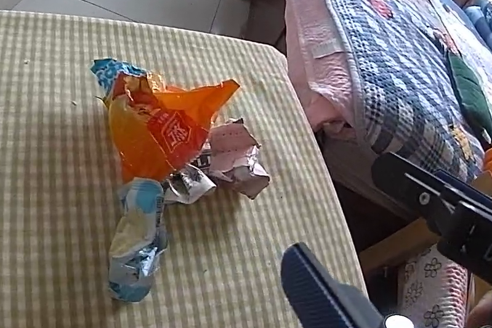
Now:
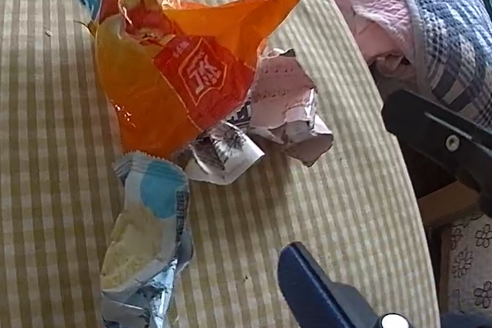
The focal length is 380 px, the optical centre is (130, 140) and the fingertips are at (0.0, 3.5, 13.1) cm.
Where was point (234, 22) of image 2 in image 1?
[197, 101]
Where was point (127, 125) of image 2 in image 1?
[127, 165]
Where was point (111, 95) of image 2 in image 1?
[117, 146]
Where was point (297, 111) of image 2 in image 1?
[242, 160]
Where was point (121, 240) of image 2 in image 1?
[123, 232]
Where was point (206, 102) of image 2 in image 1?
[178, 151]
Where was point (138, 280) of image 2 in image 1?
[133, 252]
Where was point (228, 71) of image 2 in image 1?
[191, 132]
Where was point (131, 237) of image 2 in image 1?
[129, 229]
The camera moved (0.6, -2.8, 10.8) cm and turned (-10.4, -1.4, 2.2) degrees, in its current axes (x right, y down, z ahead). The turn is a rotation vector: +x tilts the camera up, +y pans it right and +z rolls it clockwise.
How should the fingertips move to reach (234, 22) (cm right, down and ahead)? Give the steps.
Same point in image 1: (197, 101)
Lens distortion: too large to triangulate
Estimated depth: about 16.2 cm
Right of the camera: about 4.8 cm
Down from the camera: about -5.3 cm
Offset = (right, down, depth) - fingertips = (4.8, -5.3, 16.2) - (0.0, 3.5, 13.1) = (4.8, -8.8, 3.1) cm
Would the fingertips close on that exact spot? no
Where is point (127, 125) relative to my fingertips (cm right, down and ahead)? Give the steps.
Same point in image 1: (127, 165)
Lens distortion: small
Without the rotation = (127, 165) rotated by (10.4, 1.4, -2.2) degrees = (136, 96)
Disparity in y = 96 - 125 = -29 px
Pixels from centre = 96 - 140 = -44 px
Depth = (focal length * move down - pixels from centre * move ahead) / disparity = (380 * (-2.8) - (-44) * 10.8) / (-29) = (-1064 - (-475.2)) / (-29) = -588.8 / (-29) = 20.3 cm
Right of the camera = (x - centre x) * depth / focal length = (127 - 130) * 20.3 / 380 = -0.2 cm
Down from the camera = (y - centre y) * depth / focal length = (125 - 140) * 20.3 / 380 = -0.8 cm
Offset = (right, down, depth) - fingertips = (-0.2, -0.8, 20.3) - (0.0, 3.5, 13.1) = (-0.2, -4.3, 7.2) cm
Would the fingertips close on that exact spot? no
